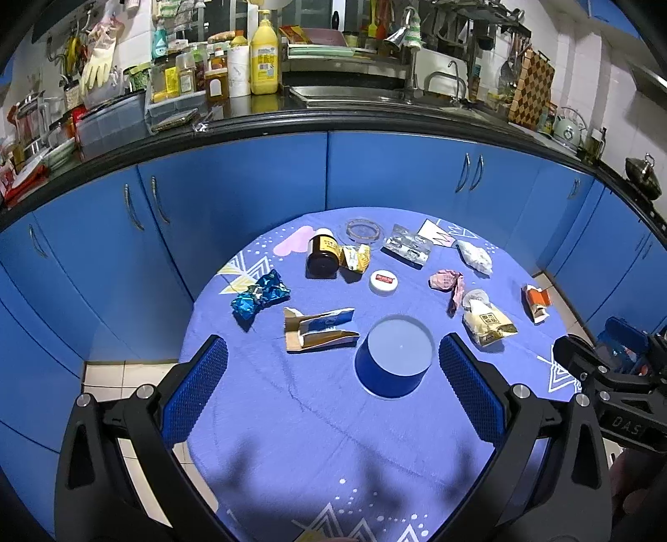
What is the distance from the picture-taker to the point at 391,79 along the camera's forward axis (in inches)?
32.08

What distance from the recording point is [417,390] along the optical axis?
0.816 ft

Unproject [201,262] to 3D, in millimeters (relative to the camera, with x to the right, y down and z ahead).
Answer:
(-312, -13, 555)

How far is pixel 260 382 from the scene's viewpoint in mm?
248

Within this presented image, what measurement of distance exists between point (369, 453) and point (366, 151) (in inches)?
19.47

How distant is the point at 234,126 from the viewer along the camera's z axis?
371 mm

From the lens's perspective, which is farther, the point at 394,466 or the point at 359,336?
the point at 359,336

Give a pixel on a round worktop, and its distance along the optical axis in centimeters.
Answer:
(317, 437), 21.0 centimeters

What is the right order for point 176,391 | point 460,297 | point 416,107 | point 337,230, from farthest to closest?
1. point 416,107
2. point 337,230
3. point 460,297
4. point 176,391

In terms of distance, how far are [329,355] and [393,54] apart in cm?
106.4

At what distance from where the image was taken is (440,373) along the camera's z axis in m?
0.26

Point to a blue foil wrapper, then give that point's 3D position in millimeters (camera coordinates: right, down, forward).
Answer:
(260, 297), at (-87, 36, 302)

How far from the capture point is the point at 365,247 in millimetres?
386

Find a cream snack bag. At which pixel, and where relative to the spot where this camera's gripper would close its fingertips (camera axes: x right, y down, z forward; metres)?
[488, 323], offset (0.200, 0.037, 0.150)

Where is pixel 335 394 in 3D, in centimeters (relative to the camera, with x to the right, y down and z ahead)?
(0.3, 13.2, 24.5)

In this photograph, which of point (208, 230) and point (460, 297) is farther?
point (208, 230)

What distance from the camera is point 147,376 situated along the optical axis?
781 mm

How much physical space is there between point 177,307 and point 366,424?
2.068ft

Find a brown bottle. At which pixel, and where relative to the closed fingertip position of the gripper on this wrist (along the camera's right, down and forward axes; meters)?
(322, 257), offset (-0.013, -0.049, 0.204)

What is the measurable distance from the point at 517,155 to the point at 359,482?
836 mm

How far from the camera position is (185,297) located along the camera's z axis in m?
0.61

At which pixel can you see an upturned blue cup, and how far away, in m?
(394,359), 0.227 m

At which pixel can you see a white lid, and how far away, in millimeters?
[383, 282], 347 millimeters
